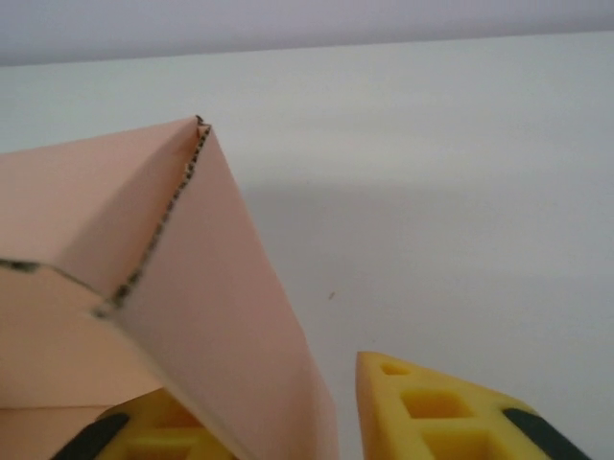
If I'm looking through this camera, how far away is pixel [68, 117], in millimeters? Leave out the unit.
406

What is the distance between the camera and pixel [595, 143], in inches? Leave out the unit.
10.6

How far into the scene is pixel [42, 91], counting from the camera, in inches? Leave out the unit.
17.8

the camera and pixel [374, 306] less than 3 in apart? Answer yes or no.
No

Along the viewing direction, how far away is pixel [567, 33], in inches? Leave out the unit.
14.1

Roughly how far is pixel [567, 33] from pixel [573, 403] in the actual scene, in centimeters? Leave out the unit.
35.1

